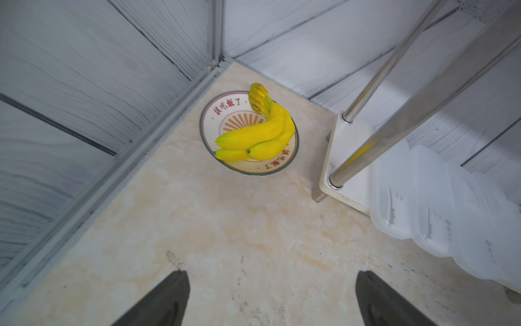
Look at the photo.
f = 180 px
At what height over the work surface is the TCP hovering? About 7.5 inches
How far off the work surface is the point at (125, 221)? About 0.0 inches
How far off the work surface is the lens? About 11.6 inches
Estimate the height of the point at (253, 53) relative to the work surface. About 0.9 inches
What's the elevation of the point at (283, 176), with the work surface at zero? About 0.0 inches
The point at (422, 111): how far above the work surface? About 8.4 inches
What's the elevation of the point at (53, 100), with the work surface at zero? About 2.8 inches
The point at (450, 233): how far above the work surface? About 3.0 inches
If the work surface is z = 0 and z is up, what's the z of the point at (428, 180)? About 2.8 inches
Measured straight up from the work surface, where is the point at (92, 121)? About 1.0 inches
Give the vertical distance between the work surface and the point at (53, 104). About 2.7 inches
